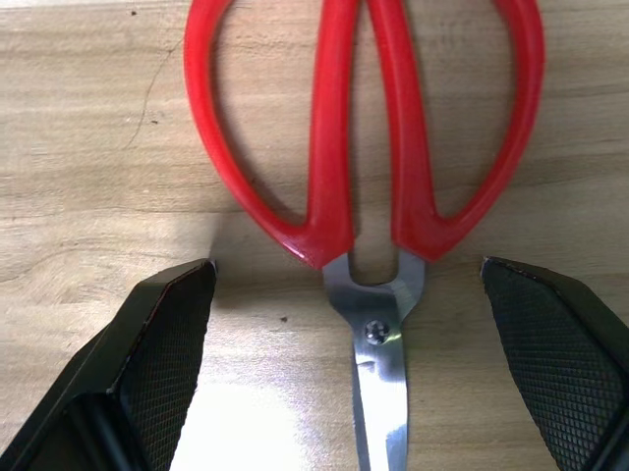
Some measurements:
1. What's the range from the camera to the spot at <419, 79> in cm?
9.9 cm
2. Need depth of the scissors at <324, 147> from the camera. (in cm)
9.7 cm
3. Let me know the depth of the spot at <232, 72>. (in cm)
10.1 cm
